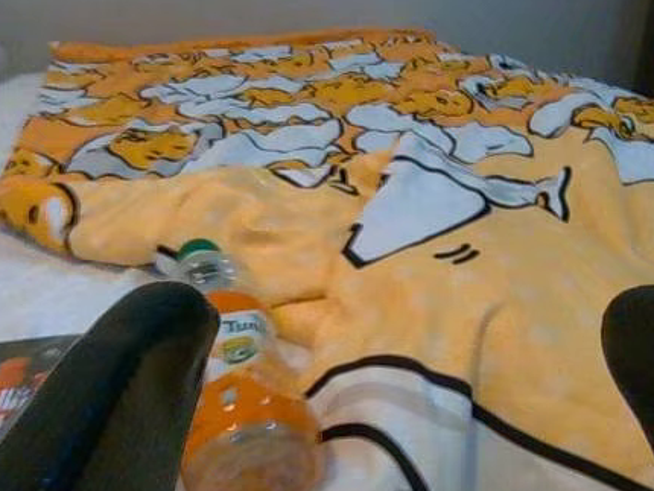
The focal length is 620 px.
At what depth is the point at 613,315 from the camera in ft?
0.324

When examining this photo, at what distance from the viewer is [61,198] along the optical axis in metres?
0.486

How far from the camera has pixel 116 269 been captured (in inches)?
17.55

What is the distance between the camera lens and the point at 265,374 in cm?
24.4

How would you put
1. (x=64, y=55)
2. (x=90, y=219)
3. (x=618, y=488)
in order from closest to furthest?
(x=618, y=488)
(x=90, y=219)
(x=64, y=55)

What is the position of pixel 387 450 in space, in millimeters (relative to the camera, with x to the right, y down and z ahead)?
(23, 79, 237)

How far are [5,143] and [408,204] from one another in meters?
0.594

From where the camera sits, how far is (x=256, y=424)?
223 mm

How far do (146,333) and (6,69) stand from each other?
1205 mm

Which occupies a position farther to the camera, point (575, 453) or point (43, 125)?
point (43, 125)

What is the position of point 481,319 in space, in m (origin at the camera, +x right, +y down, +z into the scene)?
(0.068, 0.033, 0.271)

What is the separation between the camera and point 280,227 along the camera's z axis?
15.61 inches

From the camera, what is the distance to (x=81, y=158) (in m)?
0.652

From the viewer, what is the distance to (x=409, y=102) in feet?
2.628

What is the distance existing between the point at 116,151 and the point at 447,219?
437 mm

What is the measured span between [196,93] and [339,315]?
2.230 ft

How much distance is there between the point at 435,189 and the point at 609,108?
1.291 ft

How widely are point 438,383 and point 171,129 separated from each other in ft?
1.890

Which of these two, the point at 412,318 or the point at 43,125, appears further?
the point at 43,125

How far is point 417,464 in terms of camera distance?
23.3 cm

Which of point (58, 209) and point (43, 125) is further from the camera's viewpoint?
point (43, 125)

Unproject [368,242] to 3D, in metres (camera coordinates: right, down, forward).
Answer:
(0.023, -0.001, 0.348)

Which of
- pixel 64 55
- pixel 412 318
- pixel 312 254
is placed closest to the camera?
pixel 412 318
